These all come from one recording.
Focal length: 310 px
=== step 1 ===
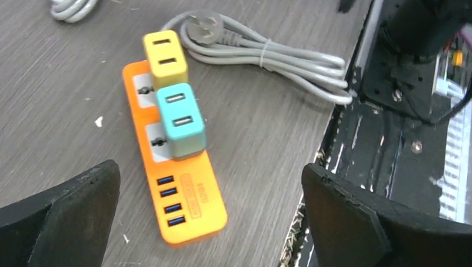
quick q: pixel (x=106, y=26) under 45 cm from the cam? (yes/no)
Yes
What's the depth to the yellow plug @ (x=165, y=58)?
21.8 cm
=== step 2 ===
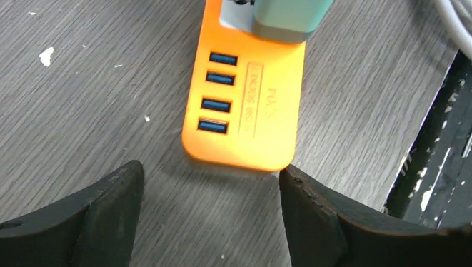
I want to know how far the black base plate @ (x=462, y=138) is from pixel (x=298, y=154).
10.0 cm
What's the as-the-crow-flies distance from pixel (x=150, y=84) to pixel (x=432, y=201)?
16.3 cm
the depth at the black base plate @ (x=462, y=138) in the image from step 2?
18.4 cm
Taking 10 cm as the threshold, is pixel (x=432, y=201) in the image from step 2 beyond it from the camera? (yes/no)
Yes
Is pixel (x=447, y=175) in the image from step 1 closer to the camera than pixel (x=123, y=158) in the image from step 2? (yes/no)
No
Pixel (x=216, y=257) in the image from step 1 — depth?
23.7 cm
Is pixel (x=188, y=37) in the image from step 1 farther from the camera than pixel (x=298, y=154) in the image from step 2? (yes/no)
Yes
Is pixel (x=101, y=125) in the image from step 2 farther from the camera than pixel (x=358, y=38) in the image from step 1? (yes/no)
No
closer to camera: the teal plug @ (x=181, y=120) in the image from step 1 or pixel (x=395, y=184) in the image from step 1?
The teal plug @ (x=181, y=120) in the image from step 1
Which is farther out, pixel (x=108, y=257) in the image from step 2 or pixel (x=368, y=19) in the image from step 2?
Pixel (x=368, y=19) in the image from step 2
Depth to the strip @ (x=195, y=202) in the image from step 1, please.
22.2 cm
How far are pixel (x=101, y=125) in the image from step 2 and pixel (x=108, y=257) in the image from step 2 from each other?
7.4 cm
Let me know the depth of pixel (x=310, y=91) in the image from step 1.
29.7 cm
